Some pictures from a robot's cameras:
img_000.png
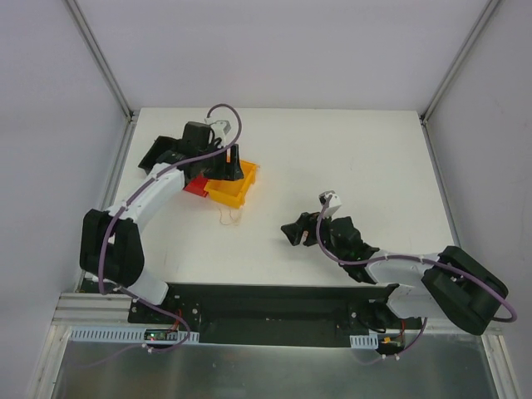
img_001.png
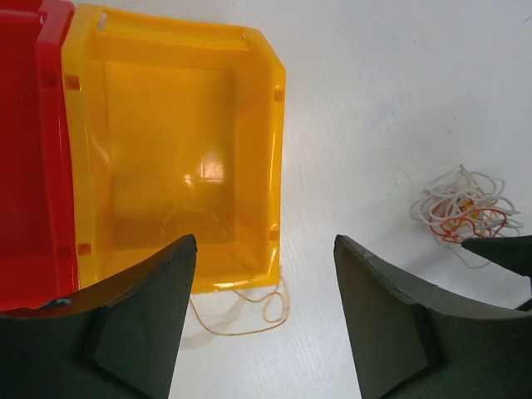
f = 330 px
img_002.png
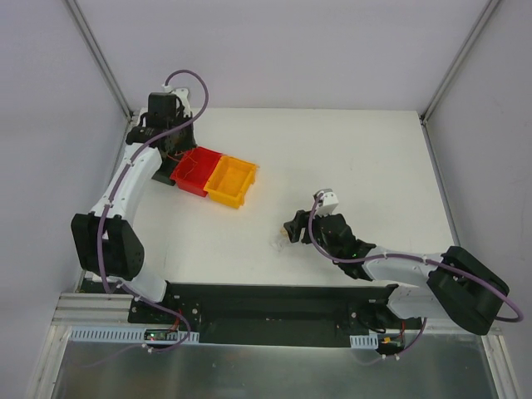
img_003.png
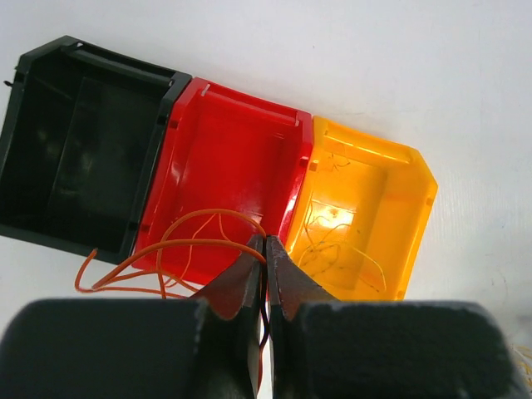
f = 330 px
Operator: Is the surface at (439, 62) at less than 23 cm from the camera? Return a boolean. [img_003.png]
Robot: False
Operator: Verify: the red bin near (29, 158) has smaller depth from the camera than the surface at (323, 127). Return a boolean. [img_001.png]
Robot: True
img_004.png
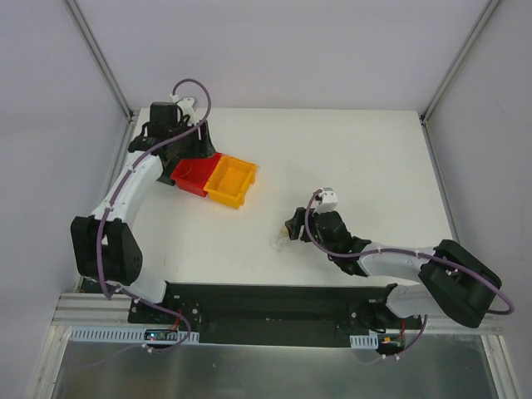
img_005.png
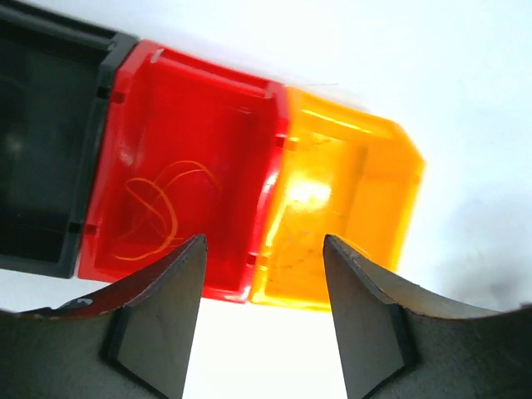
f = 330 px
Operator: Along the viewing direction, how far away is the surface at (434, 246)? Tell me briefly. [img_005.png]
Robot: 37.2 cm, roughly.
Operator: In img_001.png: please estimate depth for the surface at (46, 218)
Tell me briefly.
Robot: 23.2 cm.
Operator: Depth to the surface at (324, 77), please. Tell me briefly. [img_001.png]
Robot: The surface at (324, 77) sits about 28.9 cm away.
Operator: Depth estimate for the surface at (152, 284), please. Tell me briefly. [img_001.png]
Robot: 9.3 cm, roughly.
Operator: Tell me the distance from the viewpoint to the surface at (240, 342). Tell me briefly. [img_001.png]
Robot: It's 30.1 cm away.
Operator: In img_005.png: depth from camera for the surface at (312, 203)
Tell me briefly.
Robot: I'd estimate 33.2 cm.
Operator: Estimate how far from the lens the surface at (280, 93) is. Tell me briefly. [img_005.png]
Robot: I'd say 26.4 cm.
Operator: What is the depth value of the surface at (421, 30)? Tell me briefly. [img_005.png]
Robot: Roughly 34.2 cm from the viewpoint.
